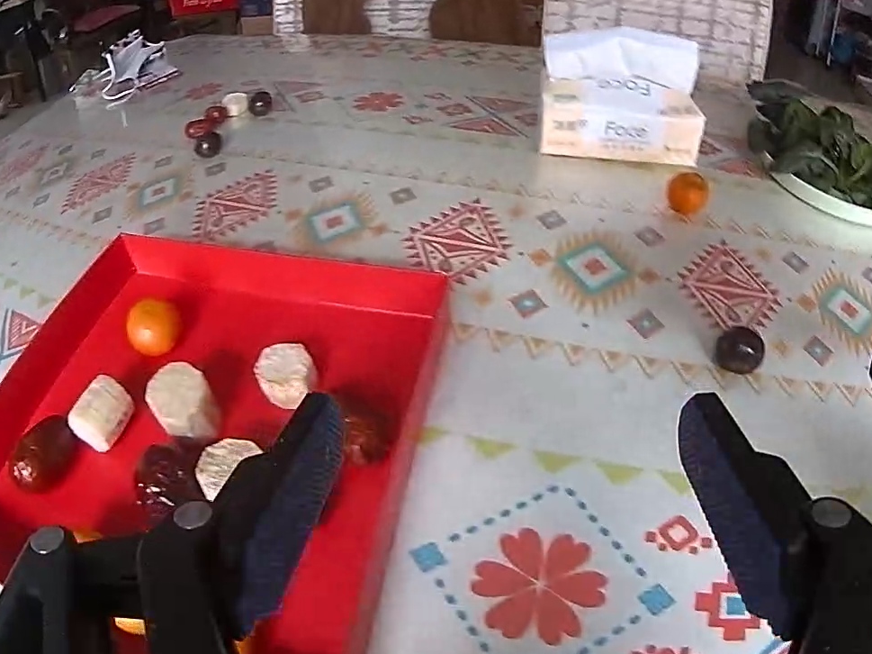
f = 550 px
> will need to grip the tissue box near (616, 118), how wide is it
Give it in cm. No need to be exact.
approx. 7 centimeters
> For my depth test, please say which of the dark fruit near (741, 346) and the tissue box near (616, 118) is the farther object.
the tissue box
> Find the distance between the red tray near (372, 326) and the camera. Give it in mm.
approx. 301 millimeters
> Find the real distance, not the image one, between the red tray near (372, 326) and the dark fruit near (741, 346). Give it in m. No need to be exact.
approx. 0.20 meters
